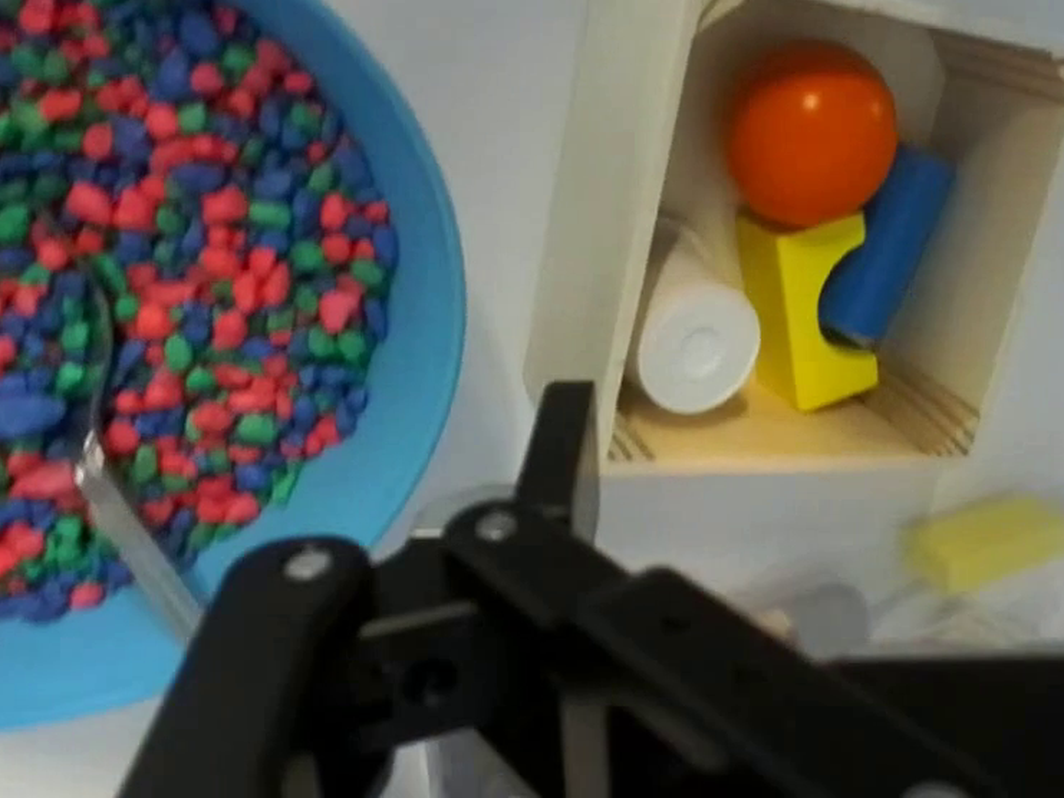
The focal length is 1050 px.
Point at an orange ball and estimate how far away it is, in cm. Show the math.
Location: (812, 135)
Endpoints: (811, 42), (811, 226)
Span in pixels = 226 − 42 = 184 px
True span ≈ 5.2 cm
Depth = focal length × true span ÷ span in pixels = 1050 × 5.2 ÷ 184 = 29.7 cm
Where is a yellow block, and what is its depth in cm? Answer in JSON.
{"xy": [817, 372], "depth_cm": 33.0}
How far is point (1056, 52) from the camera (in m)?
0.294
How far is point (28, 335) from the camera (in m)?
0.233
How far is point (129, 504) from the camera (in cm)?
23.8
